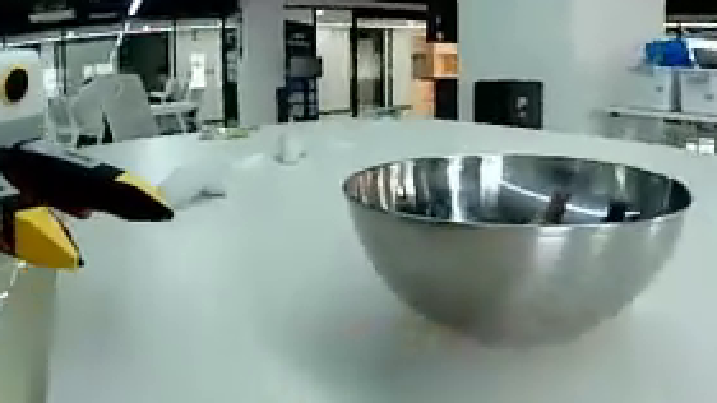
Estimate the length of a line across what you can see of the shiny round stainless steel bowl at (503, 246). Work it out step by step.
Actual span ≈ 15.2 cm
Edges: (366, 249), (672, 249)
Span in the image = 672 - 366 = 306 px
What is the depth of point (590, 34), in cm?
300.1
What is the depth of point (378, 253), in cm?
27.0
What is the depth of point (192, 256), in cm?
46.1
